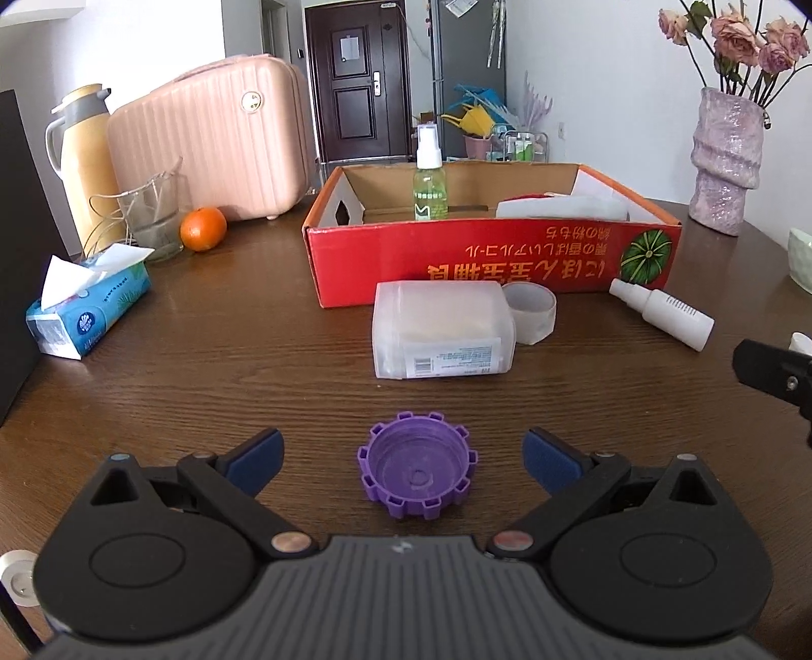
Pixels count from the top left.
In the photo, compared with the green spray bottle at (430, 190), is the white bottle at (663, 312) down or up?
=> Down
For the red cardboard box at (507, 259), the stationary target, which direction must the tissue pack be moved horizontally in the image?
=> Right
Would you say the pink suitcase at (213, 142) is closer to the viewer than the red cardboard box at (507, 259), or farther from the viewer?
=> Farther
Does the red cardboard box at (507, 259) lie closer to the camera than the purple cap at (416, 469), or farther from it?
=> Farther
Does sliding the pink suitcase at (213, 142) across to the white bottle at (663, 312) bring it closer to the camera or take it farther from the camera?
=> Closer
Left or right: which way does the purple cap at (416, 469) travel to reach the white bottle at (663, 312) in this shot?
=> Right
